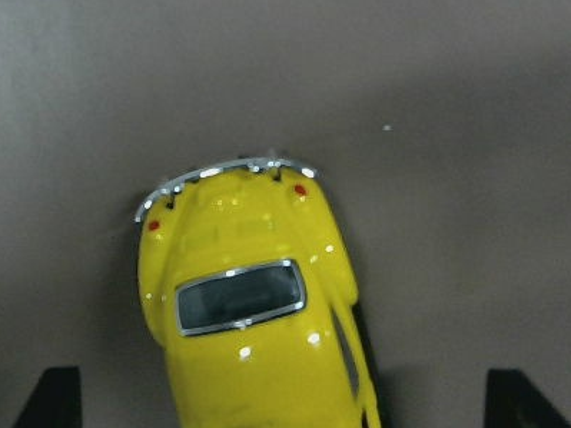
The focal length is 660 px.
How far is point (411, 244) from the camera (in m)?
0.161
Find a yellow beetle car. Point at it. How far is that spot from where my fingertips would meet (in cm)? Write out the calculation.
Where the fingertips would meet: pixel (276, 384), depth ≈ 16.0 cm
Yellow beetle car: pixel (248, 291), depth ≈ 13.2 cm
Forward = object depth − fingertip depth = 13.2 − 16.0 = -2.8 cm
Right of the fingertips ≈ -0.8 cm
Down from the fingertips ≈ -2.9 cm
Total distance = √(forward² + right² + down²) = √((-2.8)² + (-0.8)² + (-2.9)²) = 4.1 cm
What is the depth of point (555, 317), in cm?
16.1
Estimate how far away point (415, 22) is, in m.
0.153
